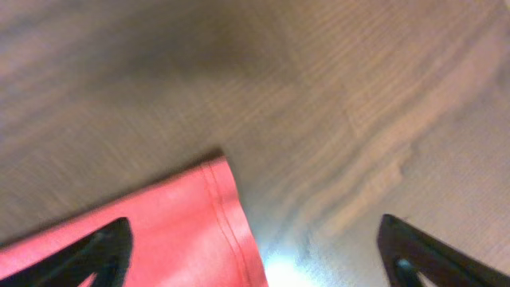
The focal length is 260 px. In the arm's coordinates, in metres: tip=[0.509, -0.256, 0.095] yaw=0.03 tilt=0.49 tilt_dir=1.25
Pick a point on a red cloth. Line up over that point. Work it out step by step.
Red cloth: pixel (195, 250)
Spot straight below the gripper: (229, 192)
Offset right in the image ~ -0.024 m
Offset up in the image ~ -0.042 m
Image right, in the arm's axes = (cos(yaw), sin(yaw)) = (cos(0.03), sin(0.03)) = (1.000, 0.030)
Image up, in the arm's axes = (-sin(yaw), cos(yaw)) = (-0.030, 1.000)
Move = offset right * image right + offset up * image up = -0.024 * (1.000, 0.030) + (-0.042) * (-0.030, 1.000) = (-0.023, -0.043) m
Target = tip + move = (0.509, -0.256) + (-0.023, -0.043) = (0.486, -0.299) m
Distance to move = sqrt((-0.023)**2 + (-0.043)**2) = 0.049 m
Lined up already (within 0.02 m)? 0.049 >= 0.02, so no
